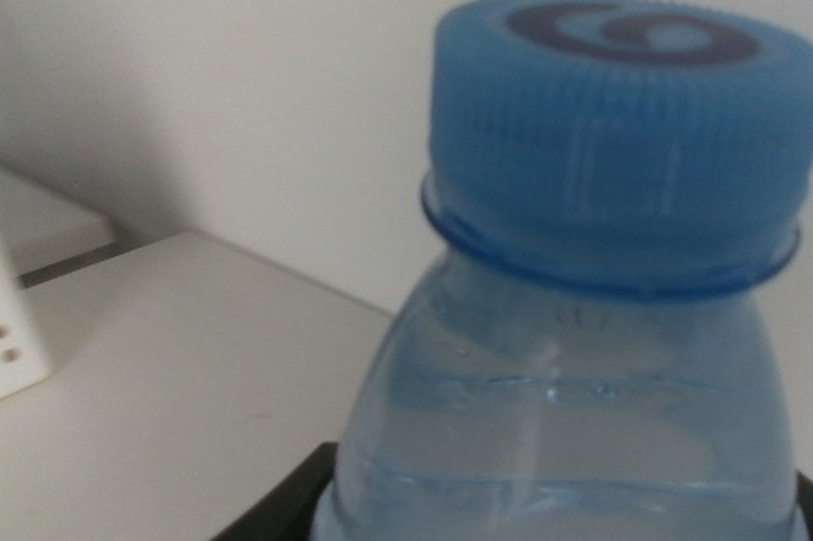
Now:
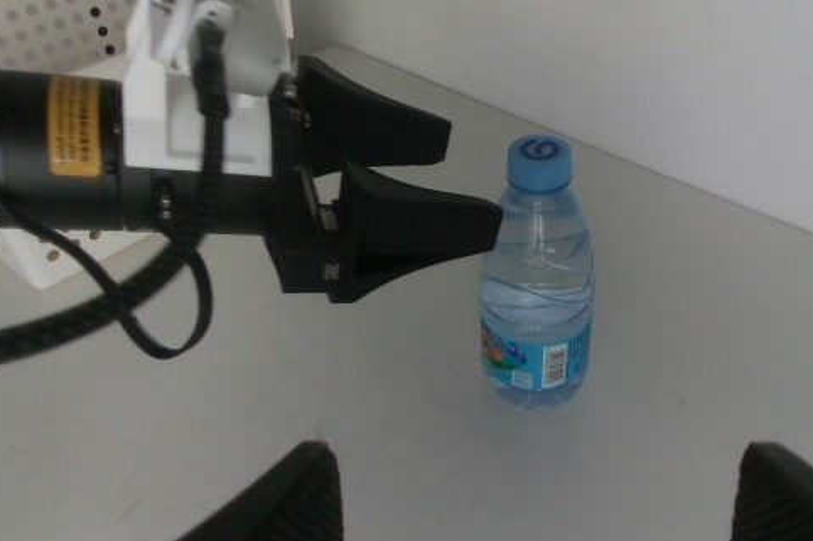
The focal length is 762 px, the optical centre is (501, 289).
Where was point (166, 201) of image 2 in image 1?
moved
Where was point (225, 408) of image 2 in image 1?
out of view
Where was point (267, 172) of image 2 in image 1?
moved
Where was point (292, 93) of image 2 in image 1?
moved
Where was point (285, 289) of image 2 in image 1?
moved
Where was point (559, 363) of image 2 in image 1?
out of view
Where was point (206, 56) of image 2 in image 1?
moved
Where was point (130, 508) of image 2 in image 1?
out of view
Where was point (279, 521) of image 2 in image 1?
on the gripper
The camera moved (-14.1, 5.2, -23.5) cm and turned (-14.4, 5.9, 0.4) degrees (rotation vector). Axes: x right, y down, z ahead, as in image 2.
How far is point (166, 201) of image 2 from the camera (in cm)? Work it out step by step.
Same point in image 1: it moved, so can't triangulate
Depth by eye ≈ 26.4 cm
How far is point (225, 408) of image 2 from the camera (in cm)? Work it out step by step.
Same point in image 1: out of view, so can't triangulate
Depth by eye ≈ 46.6 cm
